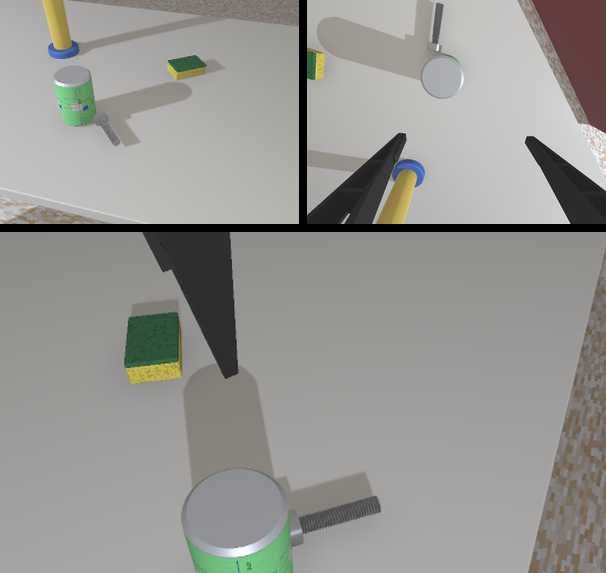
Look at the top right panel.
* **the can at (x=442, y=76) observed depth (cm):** 27.0
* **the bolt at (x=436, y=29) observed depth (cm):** 32.6
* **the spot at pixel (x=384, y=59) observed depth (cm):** 36.6
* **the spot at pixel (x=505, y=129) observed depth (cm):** 42.6
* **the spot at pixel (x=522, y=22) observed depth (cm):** 34.0
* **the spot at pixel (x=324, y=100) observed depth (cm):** 39.9
